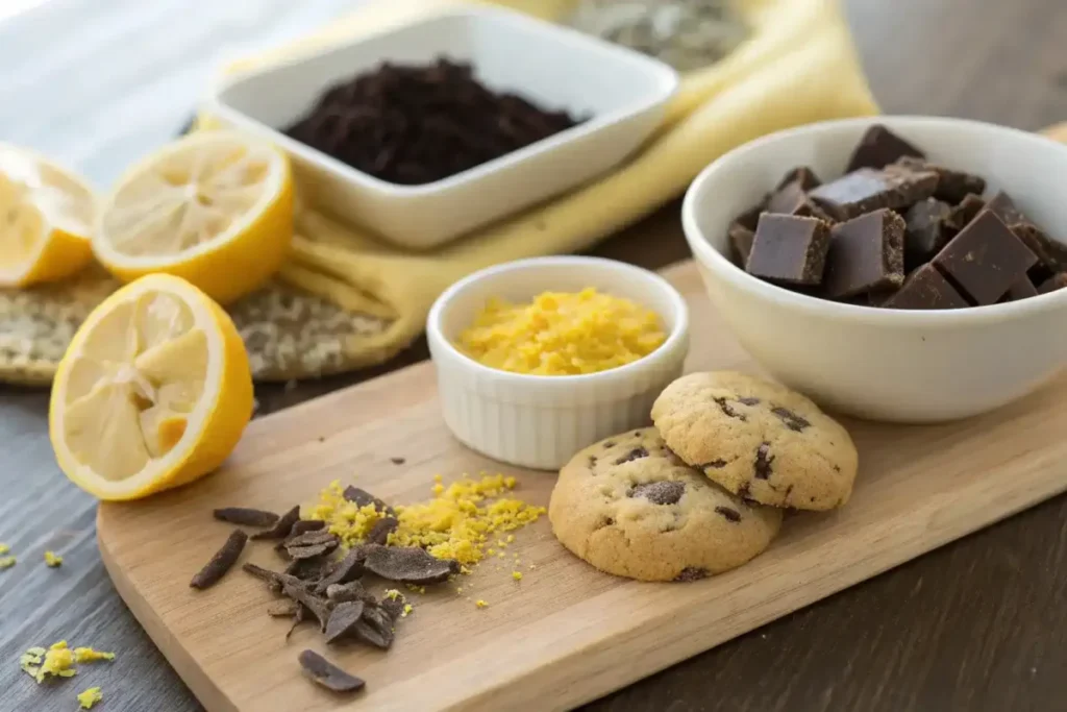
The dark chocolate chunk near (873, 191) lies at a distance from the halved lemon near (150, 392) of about 219 mm.
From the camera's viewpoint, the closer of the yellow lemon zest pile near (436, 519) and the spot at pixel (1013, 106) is the yellow lemon zest pile near (436, 519).
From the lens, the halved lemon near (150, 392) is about 516 mm away.
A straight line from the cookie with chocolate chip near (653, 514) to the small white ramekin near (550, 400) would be 56 mm long.
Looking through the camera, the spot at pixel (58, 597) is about 497 mm away.
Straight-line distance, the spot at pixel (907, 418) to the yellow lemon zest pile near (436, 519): 139 mm.
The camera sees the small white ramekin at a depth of 514 mm.
